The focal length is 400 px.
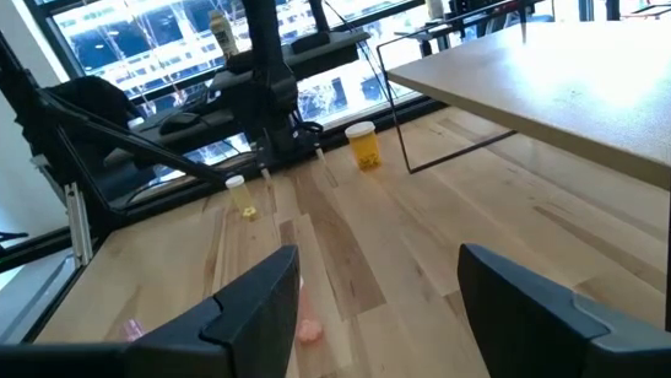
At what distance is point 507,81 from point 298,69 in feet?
2.97

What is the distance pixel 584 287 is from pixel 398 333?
148 millimetres

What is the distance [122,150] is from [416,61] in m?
0.57

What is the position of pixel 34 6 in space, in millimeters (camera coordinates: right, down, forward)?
(-2191, -1329, 2942)

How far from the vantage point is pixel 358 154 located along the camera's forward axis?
61.8cm

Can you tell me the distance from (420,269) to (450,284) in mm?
38

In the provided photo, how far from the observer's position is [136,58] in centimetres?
322.5

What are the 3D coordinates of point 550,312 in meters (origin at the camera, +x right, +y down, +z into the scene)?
(0.036, 0.021, 0.065)

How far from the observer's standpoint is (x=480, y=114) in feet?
0.96

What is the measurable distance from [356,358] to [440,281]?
0.10m

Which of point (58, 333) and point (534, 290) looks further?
point (58, 333)

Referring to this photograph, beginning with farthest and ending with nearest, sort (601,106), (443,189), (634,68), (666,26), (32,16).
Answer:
(32,16)
(443,189)
(666,26)
(634,68)
(601,106)

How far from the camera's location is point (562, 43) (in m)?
0.36

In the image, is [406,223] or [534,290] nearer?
[534,290]

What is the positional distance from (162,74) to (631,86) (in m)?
3.58

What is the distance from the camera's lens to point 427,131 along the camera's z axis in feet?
2.25

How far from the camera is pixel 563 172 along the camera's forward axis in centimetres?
44.0

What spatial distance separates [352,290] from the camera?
37.9 cm

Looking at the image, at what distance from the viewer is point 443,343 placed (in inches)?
11.54

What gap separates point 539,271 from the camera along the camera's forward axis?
1.065 ft

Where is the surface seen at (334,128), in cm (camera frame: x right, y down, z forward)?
(-0.1, -11.8, 77.2)

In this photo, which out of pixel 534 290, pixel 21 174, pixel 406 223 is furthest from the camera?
pixel 21 174

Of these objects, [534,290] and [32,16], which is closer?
[534,290]
